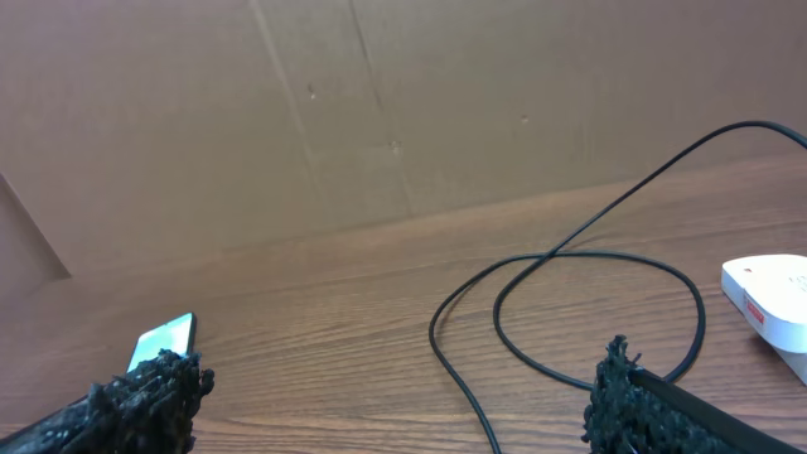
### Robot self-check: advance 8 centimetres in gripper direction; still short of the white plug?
Yep

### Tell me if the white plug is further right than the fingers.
Yep

